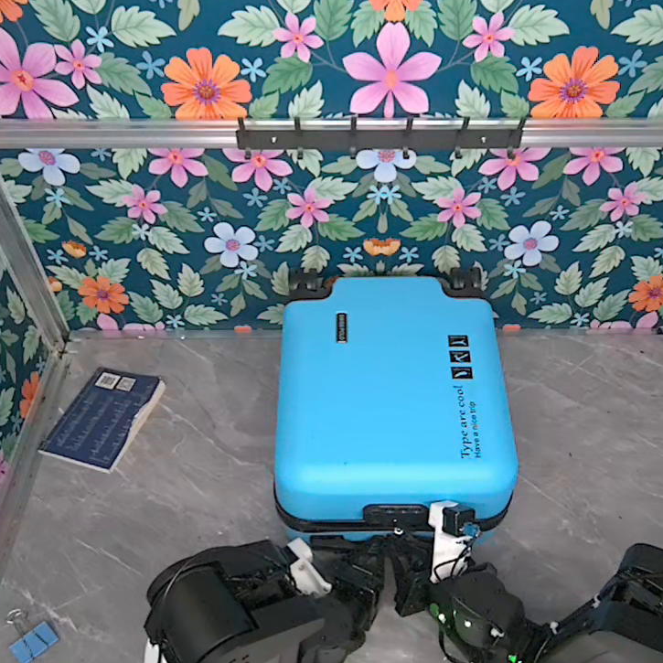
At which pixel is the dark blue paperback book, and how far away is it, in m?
(93, 433), 1.075 m
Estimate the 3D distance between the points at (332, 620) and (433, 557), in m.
0.142
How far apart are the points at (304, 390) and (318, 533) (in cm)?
18.9
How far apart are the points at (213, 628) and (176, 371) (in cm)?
71.5
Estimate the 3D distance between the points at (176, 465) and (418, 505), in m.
0.423
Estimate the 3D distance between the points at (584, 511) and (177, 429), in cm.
65.1
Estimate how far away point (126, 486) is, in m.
1.029
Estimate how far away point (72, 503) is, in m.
1.009
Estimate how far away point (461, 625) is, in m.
0.699
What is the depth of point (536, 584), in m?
0.930
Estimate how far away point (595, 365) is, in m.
1.185
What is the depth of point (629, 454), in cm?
106.5
